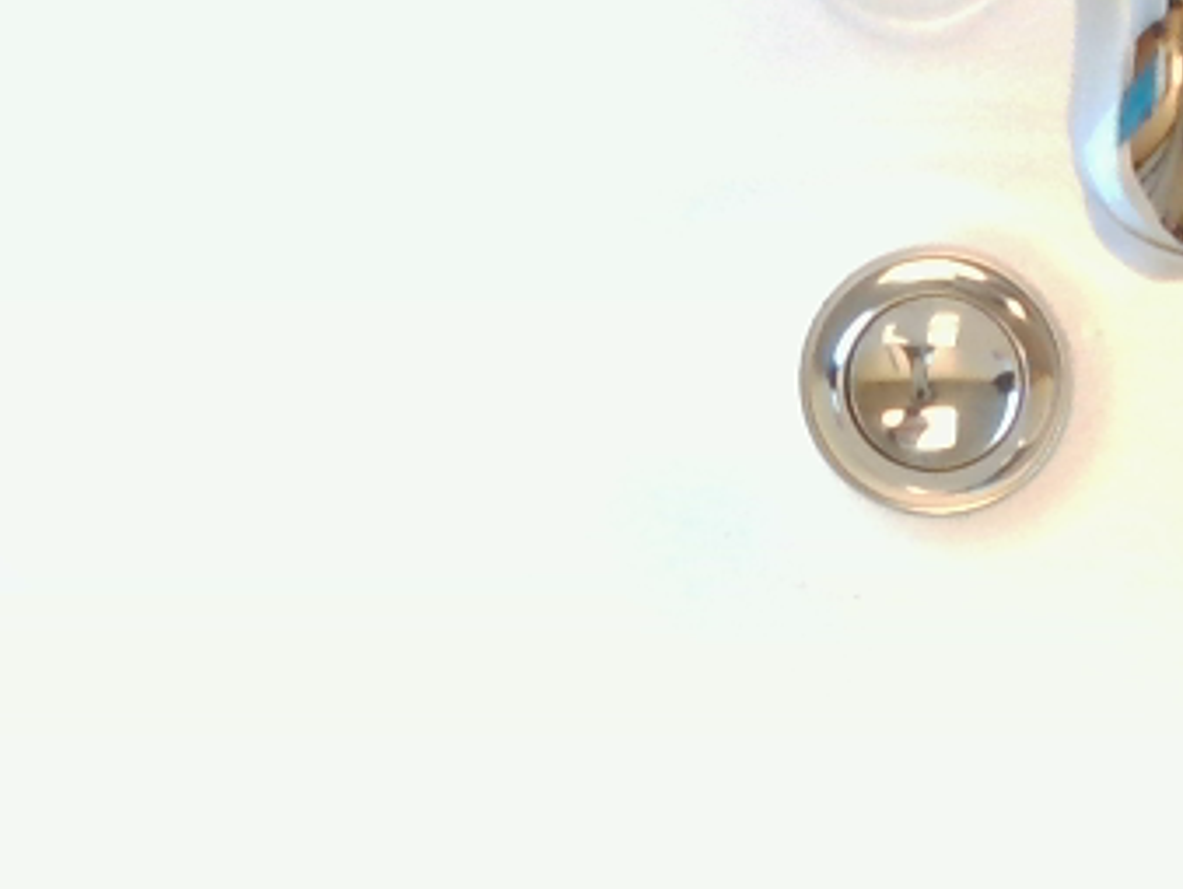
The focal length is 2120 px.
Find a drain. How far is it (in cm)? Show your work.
Pixel: (936, 379)
Opposite edges: (840, 289), (1028, 477)
Apparent size = √((1028 - 840)² + (477 - 289)²) = 266 px
Physical size ≈ 4.9 cm
Depth = focal length · physical size / apparent size = 2120 · 4.9 / 266 = 39.1 cm
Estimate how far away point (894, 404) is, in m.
0.40
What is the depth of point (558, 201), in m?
0.40
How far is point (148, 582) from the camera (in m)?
0.40
